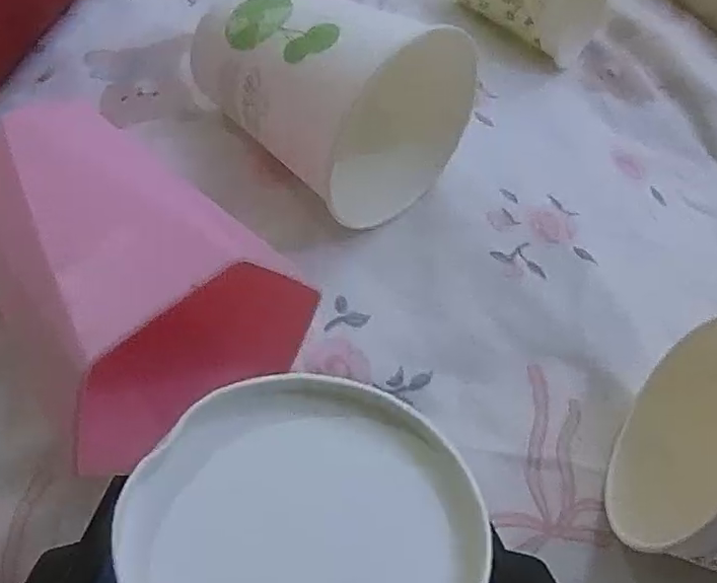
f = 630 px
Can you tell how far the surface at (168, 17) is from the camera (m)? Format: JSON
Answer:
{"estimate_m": 0.258}
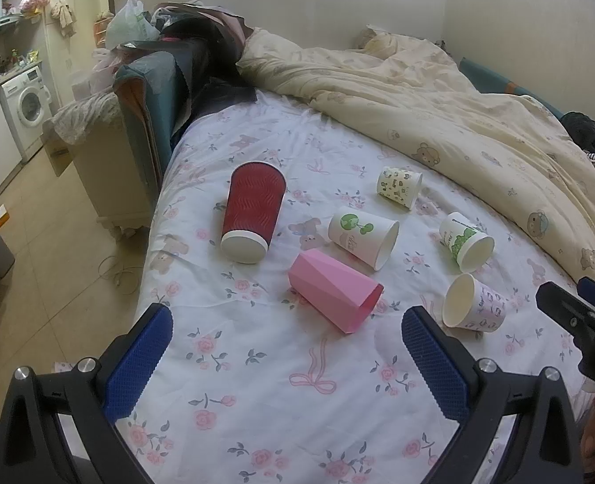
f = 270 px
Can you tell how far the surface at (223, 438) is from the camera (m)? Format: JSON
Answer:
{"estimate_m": 0.192}
